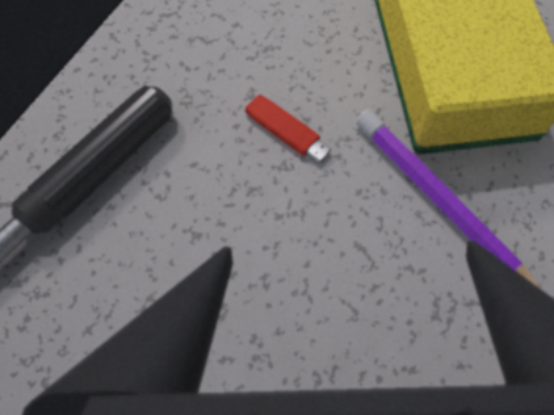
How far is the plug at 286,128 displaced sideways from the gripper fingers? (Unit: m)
Close to 0.025 m left.
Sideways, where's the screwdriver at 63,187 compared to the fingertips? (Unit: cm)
Roughly 10.0 cm left for the screwdriver at 63,187.
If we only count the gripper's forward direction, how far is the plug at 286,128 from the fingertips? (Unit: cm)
About 8.7 cm, forward only.
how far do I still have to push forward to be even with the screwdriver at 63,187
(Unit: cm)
Looks like 5.0 cm.
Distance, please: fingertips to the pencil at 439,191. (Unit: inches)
Looks like 3.0 in.
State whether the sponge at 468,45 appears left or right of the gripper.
For the sponge at 468,45, it's right.
